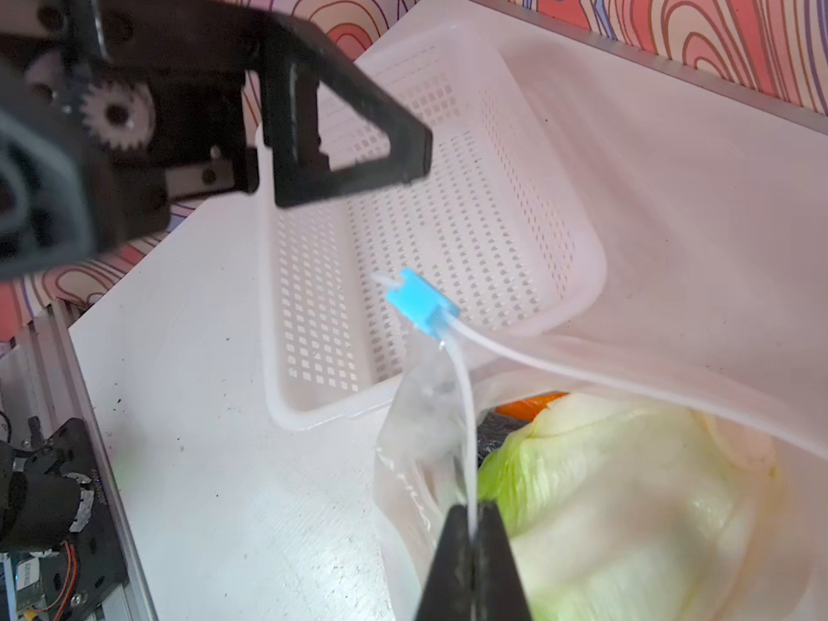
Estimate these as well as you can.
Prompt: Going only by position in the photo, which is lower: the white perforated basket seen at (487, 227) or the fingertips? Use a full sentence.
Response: The fingertips are lower in the photo.

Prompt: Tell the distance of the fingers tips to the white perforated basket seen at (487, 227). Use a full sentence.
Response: The straight-line distance between the gripper tips and the white perforated basket is 381 millimeters.

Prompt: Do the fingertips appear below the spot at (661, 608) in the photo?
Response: No.

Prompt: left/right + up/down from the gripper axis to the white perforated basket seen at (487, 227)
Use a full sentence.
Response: In the tool frame, pointing the fingers straight at the white perforated basket seen at (487, 227) calls for a shift of 19 millimeters to the right and 78 millimeters down.

